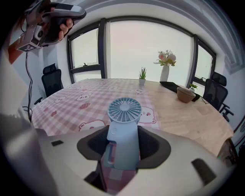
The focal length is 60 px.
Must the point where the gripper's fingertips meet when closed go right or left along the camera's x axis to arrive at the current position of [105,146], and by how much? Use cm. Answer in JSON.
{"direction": "left", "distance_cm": 2.1}

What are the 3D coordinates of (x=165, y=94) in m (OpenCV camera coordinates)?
(0.259, -0.017, 0.309)

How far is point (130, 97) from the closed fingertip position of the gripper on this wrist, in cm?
18.0

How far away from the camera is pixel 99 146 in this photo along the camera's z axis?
0.060 metres

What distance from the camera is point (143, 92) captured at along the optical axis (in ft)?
1.083

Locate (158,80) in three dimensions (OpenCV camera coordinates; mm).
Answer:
(635, -319, 944)

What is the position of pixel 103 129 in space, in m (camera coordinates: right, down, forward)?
(-0.031, 0.047, 0.078)

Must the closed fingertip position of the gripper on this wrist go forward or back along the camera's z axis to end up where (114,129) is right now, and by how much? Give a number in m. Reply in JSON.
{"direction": "back", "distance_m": 0.023}

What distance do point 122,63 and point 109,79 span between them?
20.41 inches

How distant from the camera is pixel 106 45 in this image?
0.768m

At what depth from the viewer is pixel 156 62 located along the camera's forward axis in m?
0.399

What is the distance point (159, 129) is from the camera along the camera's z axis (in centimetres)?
12.7

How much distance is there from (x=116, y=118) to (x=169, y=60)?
0.580 m

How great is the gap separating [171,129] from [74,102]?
0.381m

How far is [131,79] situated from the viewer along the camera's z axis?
0.625 meters

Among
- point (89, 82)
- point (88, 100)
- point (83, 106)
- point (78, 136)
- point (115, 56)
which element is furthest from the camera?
point (115, 56)

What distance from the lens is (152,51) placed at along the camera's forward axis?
72.9cm

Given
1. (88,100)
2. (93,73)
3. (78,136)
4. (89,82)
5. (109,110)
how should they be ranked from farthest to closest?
(93,73), (89,82), (88,100), (109,110), (78,136)

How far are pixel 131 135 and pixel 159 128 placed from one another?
0.102 m

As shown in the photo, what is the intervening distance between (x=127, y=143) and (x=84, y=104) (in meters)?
0.225

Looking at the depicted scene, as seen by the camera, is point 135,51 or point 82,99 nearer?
point 82,99

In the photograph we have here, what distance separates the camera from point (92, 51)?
0.831 m

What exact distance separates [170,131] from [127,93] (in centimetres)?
25.1

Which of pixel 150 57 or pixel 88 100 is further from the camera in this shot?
pixel 150 57

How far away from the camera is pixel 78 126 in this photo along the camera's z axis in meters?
0.128

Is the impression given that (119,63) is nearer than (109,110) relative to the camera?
No

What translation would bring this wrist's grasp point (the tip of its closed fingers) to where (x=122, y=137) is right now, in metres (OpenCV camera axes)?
(0.005, 0.004, -0.032)
